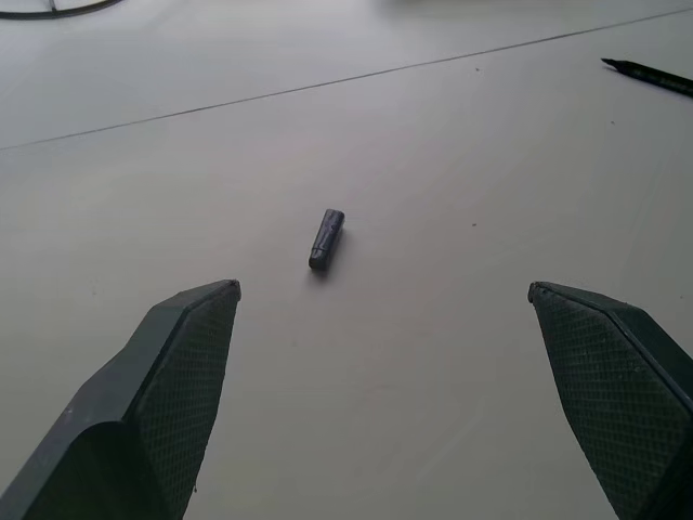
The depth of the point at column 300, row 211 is 21.4 cm.
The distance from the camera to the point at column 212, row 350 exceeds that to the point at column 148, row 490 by 2.3 cm.
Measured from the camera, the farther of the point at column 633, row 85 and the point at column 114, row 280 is the point at column 633, row 85.
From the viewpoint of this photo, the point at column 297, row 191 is 22.2 cm away.
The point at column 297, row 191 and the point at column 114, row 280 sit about 9.5 cm from each other.
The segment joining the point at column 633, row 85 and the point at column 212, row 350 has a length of 38.5 cm.
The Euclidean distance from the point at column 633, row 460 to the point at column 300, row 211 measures 17.2 cm.
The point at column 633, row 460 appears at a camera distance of 6.6 cm.
